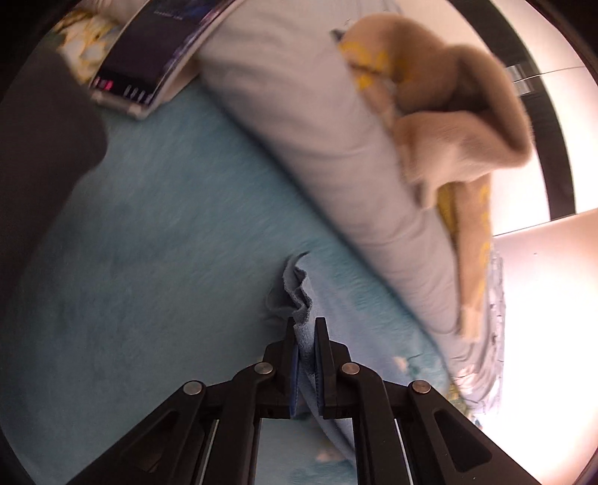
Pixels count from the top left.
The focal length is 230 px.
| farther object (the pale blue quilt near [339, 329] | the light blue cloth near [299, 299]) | The pale blue quilt |
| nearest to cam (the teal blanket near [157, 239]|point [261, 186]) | The teal blanket near [157, 239] |
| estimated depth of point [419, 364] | 27.6 cm |
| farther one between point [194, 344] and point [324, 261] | Point [324, 261] |
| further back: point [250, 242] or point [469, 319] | Point [469, 319] |
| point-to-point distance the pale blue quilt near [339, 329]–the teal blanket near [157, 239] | 16.0 cm |
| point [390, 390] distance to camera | 6.8 cm |
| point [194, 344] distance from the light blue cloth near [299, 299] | 7.7 cm |
